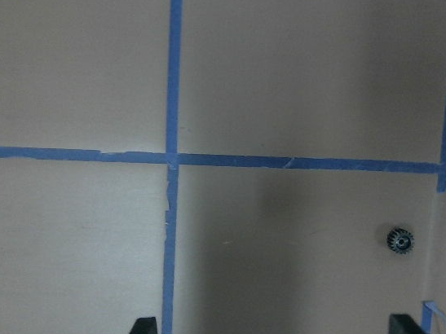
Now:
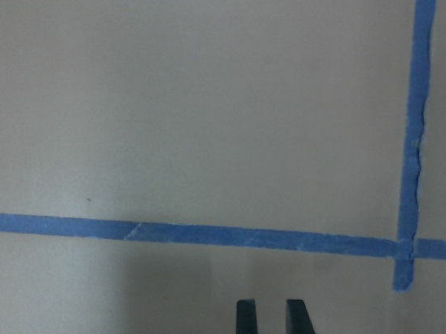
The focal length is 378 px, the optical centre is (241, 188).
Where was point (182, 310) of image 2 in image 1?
[317, 208]
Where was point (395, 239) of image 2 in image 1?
[438, 163]
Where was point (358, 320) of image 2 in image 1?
[417, 210]
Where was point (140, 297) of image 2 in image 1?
[292, 202]
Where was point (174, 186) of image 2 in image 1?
[313, 136]
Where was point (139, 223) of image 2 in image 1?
[292, 158]
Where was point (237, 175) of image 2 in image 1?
[351, 128]
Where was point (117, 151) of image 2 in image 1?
[280, 115]
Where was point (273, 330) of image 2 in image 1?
[369, 217]
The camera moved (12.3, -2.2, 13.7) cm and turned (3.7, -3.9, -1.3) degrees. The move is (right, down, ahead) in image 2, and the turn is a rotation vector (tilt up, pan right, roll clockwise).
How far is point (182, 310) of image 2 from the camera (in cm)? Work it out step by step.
Same point in image 1: (317, 208)
Lens distortion: small
Without the rotation = (317, 208) rotated by (-3.7, 3.9, 1.3) degrees = (344, 235)
Shift in x = 344 - 182 = 162 px
Pixels from centre = 344 - 241 = 103 px
Depth = (focal length × move right - pixels from centre × move ahead) / shift = (378 × 12.3 - 103 × 13.7) / 162 = (4649.4 - 1411.1) / 162 = 3238.3 / 162 = 20.0 cm
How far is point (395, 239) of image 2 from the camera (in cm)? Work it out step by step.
Same point in image 1: (438, 163)
Lens distortion: small
Without the rotation = (438, 163) rotated by (-3.7, 3.9, 1.3) degrees = (472, 192)
Shift in x = 472 - 395 = 77 px
Pixels from centre = 472 - 241 = 231 px
Depth = (focal length × move right - pixels from centre × move ahead) / shift = (378 × 12.3 - 231 × 13.7) / 77 = (4649.4 - 3164.7) / 77 = 1484.7 / 77 = 19.3 cm
